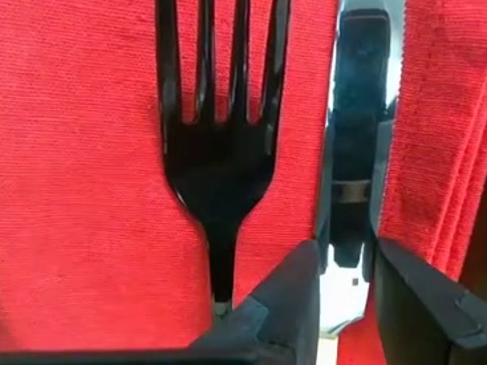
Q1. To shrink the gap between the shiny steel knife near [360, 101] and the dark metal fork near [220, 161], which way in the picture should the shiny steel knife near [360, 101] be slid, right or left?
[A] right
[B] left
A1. B

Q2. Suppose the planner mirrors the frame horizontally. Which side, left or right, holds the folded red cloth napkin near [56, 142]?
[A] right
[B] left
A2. A

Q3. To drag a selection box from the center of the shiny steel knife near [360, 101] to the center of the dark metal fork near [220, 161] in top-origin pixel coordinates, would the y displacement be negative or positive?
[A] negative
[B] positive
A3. B

